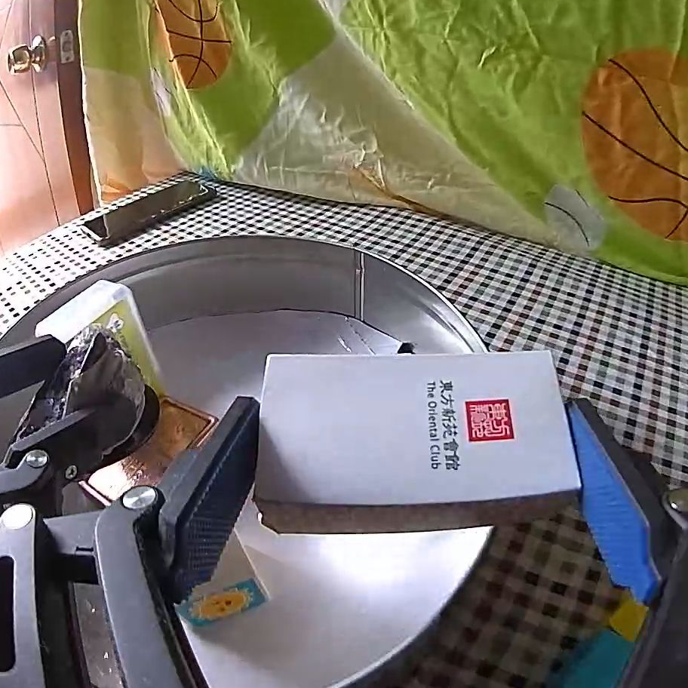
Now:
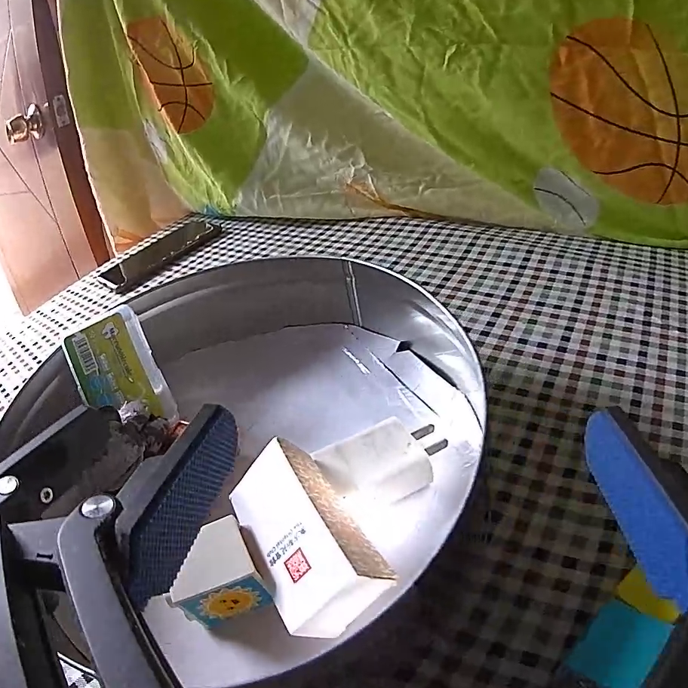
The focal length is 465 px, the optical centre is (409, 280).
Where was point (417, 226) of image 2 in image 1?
[420, 221]
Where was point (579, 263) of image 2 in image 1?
[581, 285]
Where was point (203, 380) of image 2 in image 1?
[192, 356]
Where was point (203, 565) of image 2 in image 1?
hidden
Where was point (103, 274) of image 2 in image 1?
[88, 224]
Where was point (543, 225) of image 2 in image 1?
[546, 239]
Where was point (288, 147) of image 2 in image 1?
[299, 119]
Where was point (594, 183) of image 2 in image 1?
[607, 208]
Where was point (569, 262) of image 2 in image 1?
[570, 282]
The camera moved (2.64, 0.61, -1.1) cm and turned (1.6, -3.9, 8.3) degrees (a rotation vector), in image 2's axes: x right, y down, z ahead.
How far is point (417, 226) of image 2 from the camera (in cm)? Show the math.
In image 1: (420, 221)
Lens distortion: small
Corrected for the turn = (420, 221) rotated by (-1.6, 3.9, -8.3) degrees = (444, 231)
Disparity in x = 444 - 417 = 27 px
Pixels from centre = 444 - 409 = 35 px
Depth = (focal length * move right - pixels from centre * move ahead) / disparity = (465 * 2.64 - 35 * (-1.1)) / 27 = (1227.6 - (-38.5)) / 27 = 1266.1 / 27 = 46.9 cm
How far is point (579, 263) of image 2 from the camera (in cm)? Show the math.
In image 1: (581, 285)
Lens distortion: too large to triangulate
Depth: about 38.2 cm
